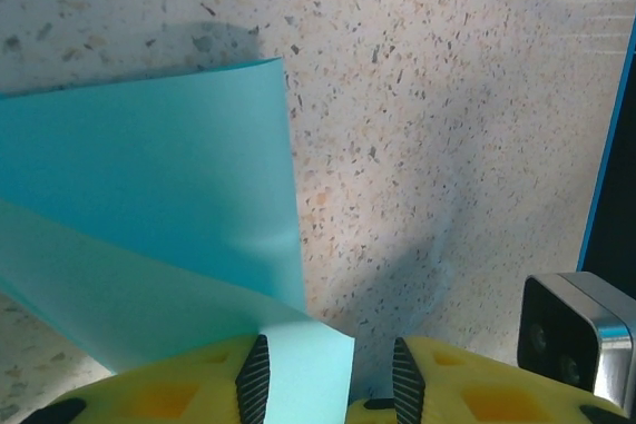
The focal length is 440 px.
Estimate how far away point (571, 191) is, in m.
0.38
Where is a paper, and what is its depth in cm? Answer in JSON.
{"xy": [170, 169], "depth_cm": 9.2}
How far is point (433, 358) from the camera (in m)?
0.08
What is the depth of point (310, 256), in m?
0.14
